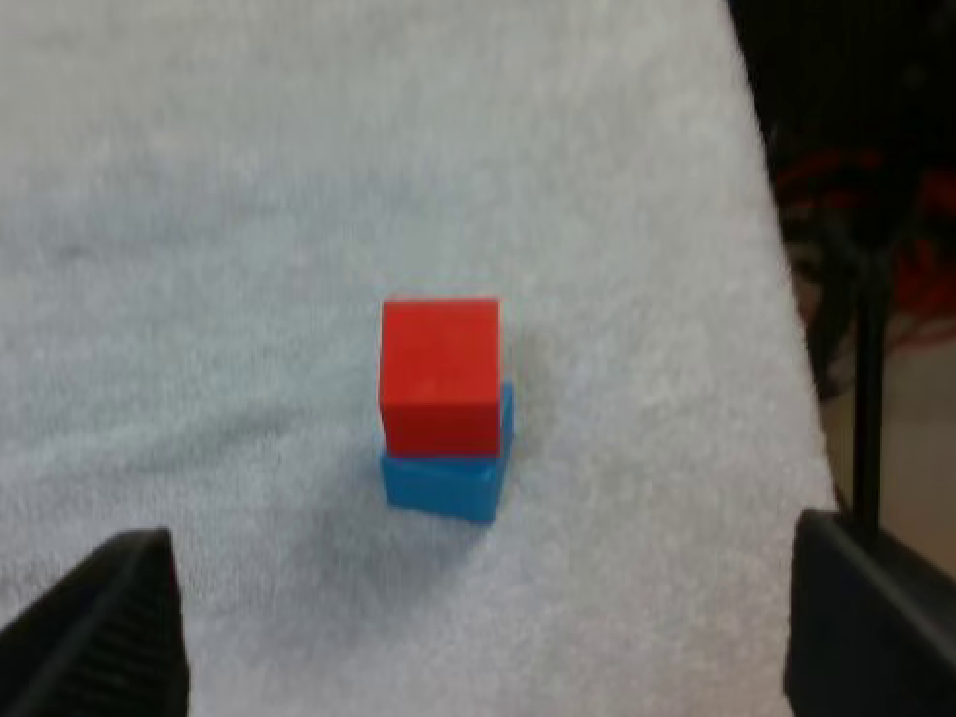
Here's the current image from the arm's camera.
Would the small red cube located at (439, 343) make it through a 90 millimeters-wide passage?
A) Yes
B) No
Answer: A) Yes
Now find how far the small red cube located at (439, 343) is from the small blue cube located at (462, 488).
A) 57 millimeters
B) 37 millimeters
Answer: A) 57 millimeters
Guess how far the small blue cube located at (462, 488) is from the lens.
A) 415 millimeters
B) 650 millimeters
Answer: A) 415 millimeters
